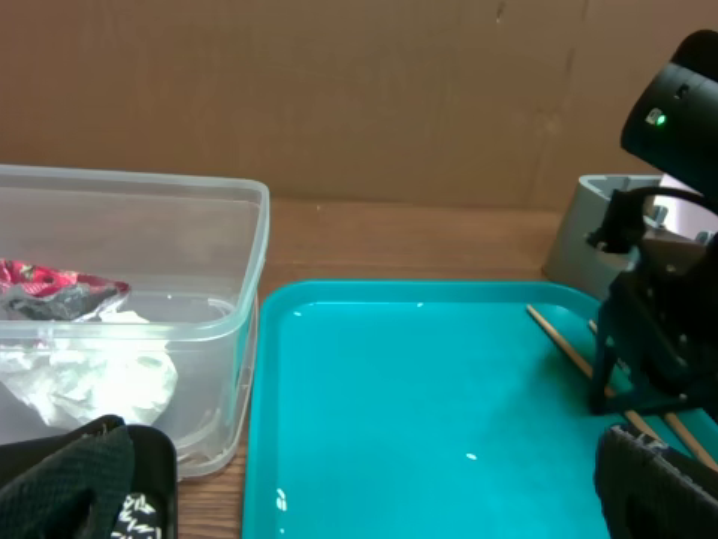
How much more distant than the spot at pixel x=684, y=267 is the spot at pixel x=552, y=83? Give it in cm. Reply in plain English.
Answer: Around 29.3 cm, I think.
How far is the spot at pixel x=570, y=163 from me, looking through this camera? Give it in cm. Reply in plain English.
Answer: Roughly 61.9 cm from the viewpoint.
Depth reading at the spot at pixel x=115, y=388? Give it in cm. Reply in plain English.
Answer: I'd estimate 24.2 cm.
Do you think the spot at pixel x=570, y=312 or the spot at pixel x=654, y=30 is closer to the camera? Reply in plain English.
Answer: I'd say the spot at pixel x=570, y=312.
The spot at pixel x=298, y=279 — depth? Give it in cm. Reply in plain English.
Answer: Close to 45.2 cm.
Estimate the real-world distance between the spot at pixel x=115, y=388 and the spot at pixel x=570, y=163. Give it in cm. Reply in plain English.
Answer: Just about 57.8 cm.
